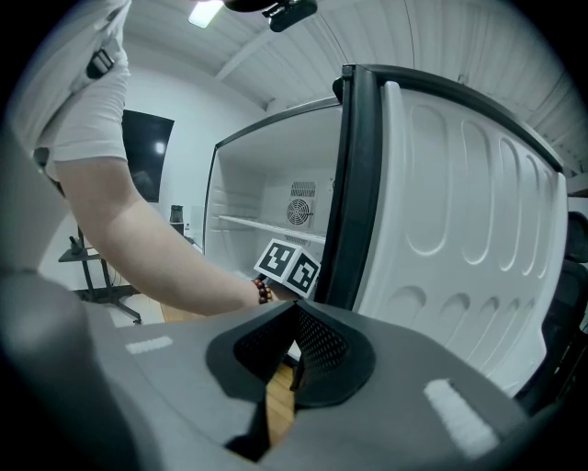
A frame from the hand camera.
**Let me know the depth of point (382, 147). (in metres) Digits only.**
0.091

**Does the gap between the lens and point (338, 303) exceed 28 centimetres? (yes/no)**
no

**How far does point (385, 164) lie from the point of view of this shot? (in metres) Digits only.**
0.091

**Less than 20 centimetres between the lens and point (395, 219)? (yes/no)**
yes

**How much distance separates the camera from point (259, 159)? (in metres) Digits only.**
0.363

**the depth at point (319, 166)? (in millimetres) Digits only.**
351

